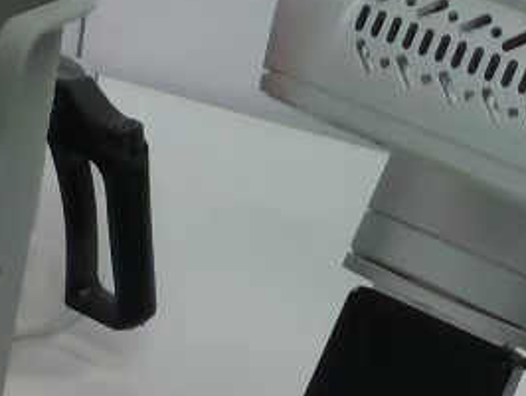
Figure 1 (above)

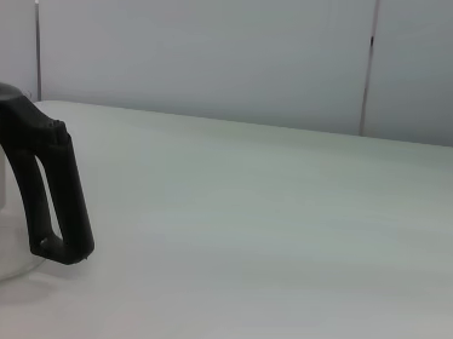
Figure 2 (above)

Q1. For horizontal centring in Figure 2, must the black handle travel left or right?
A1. Right.

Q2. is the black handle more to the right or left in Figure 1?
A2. Left.

